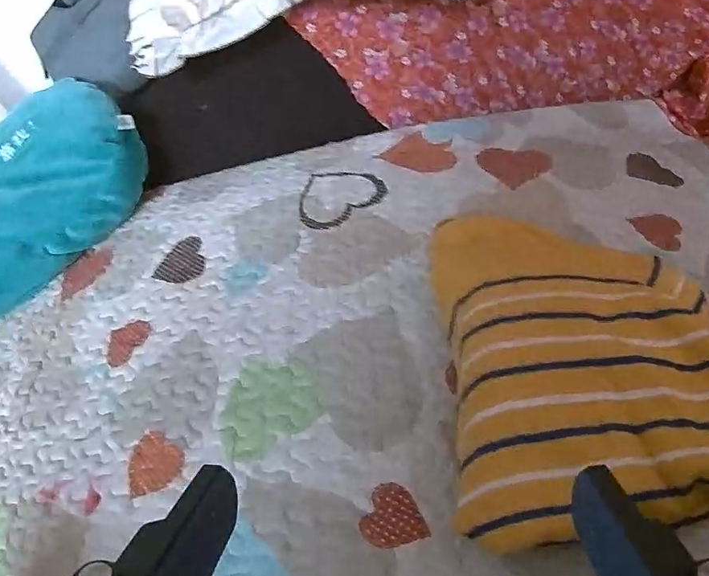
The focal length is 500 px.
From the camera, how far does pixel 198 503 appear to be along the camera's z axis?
0.095 m

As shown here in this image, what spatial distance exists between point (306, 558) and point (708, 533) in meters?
0.257

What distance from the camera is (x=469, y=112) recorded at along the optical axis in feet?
2.189

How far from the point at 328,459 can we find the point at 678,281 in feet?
0.940

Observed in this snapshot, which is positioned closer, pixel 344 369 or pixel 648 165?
pixel 344 369

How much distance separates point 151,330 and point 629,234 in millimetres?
497

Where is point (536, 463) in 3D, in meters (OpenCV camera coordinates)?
(0.092, 0.088, 0.227)

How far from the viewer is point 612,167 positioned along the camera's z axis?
0.521 meters

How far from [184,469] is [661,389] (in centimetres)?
33.5

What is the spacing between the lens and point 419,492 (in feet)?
0.962

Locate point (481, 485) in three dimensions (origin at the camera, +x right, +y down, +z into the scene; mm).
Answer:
(63, 100, 230)

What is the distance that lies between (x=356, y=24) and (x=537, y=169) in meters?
0.304

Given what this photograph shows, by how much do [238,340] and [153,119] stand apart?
1.436 ft

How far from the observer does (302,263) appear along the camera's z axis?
1.617 ft

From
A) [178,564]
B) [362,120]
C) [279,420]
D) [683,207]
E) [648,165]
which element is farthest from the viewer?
[362,120]

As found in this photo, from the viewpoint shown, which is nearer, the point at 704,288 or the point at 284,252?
the point at 704,288

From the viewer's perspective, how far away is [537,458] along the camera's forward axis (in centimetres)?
22.9

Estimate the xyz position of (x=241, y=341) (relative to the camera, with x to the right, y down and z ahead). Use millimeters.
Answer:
(-102, 46, 433)

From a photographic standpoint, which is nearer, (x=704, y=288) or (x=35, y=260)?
(x=704, y=288)

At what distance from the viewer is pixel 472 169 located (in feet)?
1.843

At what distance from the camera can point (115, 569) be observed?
0.071 m

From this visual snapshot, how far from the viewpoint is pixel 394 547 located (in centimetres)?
26.8

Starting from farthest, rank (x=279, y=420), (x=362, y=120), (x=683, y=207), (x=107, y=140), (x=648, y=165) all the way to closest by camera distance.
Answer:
(x=362, y=120), (x=107, y=140), (x=648, y=165), (x=683, y=207), (x=279, y=420)
